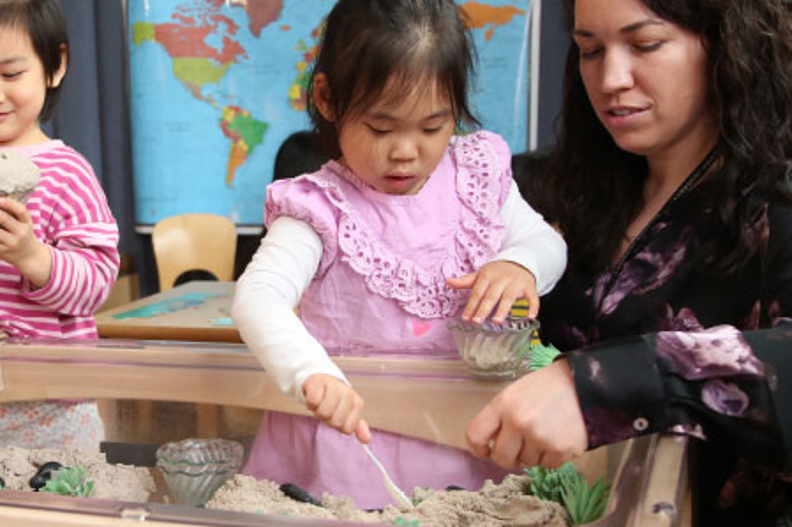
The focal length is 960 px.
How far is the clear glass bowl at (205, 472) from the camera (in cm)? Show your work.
Opposite edges: (155, 461), (243, 461)
Real size: about 9.5 cm
Apparent size = 243 - 155 = 88 px
Distance from the camera = focal length * real size / apparent size = 960 * 9.5 / 88 = 103.6 cm
